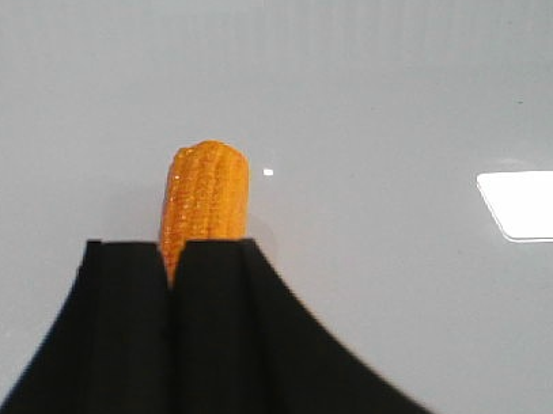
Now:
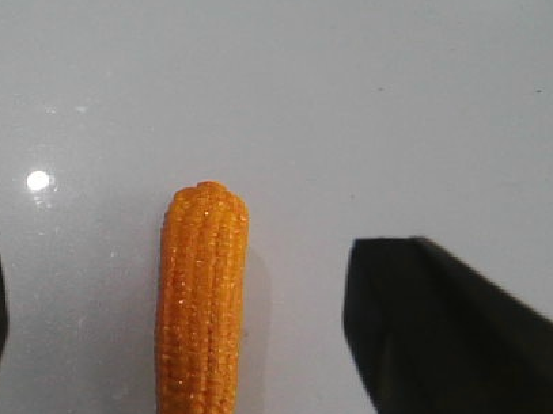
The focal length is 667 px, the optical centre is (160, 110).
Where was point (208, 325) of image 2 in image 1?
[209, 223]
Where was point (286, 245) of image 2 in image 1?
[289, 208]
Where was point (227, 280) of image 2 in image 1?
[228, 196]
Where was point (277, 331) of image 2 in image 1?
[283, 267]
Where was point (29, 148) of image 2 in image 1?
[49, 159]
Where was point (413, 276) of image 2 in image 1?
on the gripper
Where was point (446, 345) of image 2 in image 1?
on the gripper
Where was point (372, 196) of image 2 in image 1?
[371, 173]
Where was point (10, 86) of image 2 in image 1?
[36, 123]
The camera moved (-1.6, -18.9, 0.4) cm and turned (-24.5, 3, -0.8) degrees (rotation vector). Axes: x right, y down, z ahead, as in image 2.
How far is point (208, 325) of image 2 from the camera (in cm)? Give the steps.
In image 1: (209, 223)
Lens distortion: small
Without the rotation = (209, 223) rotated by (24.5, -3, 0.8) degrees = (175, -67)
Parallax in y = -67 − 325 = -392 px
Pixels from centre = -67 − 110 = -177 px
Depth = (focal length × move down − pixels from centre × move ahead) ÷ parallax = (667 × (-18.9) − (-177) × 0.4) ÷ (-392) = (-12606.3 − (-70.8)) ÷ (-392) = -12535.5 ÷ (-392) = 32.0 cm
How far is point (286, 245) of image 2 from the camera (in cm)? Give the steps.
In image 1: (289, 208)
Lens distortion: small
Without the rotation = (289, 208) rotated by (24.5, -3, 0.8) degrees = (256, -81)
Parallax in y = -81 − 245 = -326 px
Pixels from centre = -81 − 110 = -191 px
Depth = (focal length × move down − pixels from centre × move ahead) ÷ parallax = (667 × (-18.9) − (-191) × 0.4) ÷ (-326) = (-12606.3 − (-76.4)) ÷ (-326) = -12529.9 ÷ (-326) = 38.4 cm
